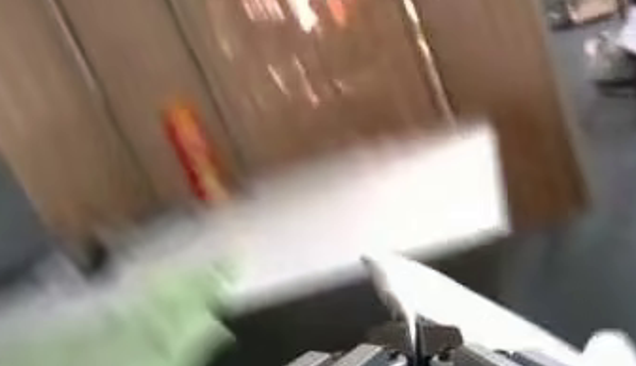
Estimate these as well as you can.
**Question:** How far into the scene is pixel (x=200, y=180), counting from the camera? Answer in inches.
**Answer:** about 51.3 in

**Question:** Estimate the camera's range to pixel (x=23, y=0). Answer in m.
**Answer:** about 1.471 m

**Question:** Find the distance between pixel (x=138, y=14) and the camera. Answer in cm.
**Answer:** about 140.7 cm

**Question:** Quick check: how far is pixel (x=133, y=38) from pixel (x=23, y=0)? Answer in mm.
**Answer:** about 269 mm

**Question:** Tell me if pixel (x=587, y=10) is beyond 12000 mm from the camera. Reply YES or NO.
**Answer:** NO

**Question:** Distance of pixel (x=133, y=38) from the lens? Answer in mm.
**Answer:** about 1430 mm

